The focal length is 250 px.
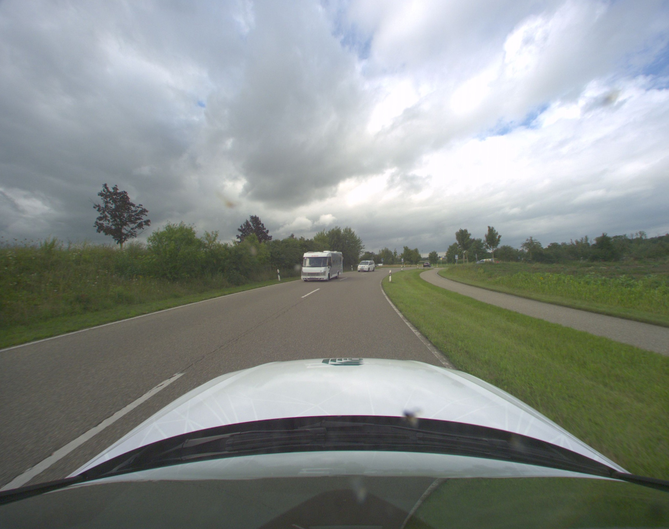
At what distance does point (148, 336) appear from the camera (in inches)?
207

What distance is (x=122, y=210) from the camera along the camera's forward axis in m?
16.4

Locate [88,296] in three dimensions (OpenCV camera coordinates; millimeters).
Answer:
(-8547, 1136, 8533)

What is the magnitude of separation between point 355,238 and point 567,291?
44755mm

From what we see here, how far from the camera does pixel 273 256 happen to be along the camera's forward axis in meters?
27.0

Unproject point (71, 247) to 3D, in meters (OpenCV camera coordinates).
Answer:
(-13.10, -0.76, 12.26)

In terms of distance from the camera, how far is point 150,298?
10.6 meters

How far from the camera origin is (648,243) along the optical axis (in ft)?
211

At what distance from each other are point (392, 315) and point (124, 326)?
6.97 meters

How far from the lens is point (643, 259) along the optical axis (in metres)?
52.2

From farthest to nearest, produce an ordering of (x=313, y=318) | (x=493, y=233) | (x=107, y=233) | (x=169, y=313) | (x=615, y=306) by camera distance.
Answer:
(x=493, y=233), (x=107, y=233), (x=615, y=306), (x=169, y=313), (x=313, y=318)

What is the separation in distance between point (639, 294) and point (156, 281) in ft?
66.9

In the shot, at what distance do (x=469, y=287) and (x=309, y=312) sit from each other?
1257 cm

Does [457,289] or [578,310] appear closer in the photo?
[578,310]

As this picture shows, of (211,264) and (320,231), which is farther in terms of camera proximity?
(320,231)

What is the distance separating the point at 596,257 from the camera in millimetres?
50919

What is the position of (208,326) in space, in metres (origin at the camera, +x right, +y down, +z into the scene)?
(-3.14, 1.51, 6.04)

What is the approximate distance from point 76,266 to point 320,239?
1444 inches

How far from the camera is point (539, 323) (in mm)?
6254

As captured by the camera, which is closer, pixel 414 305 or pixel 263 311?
pixel 263 311

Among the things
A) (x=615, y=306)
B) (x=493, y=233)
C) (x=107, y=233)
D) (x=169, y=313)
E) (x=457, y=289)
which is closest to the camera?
(x=169, y=313)

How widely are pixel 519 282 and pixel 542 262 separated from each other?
1771 inches

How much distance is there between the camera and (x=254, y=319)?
22.6 feet
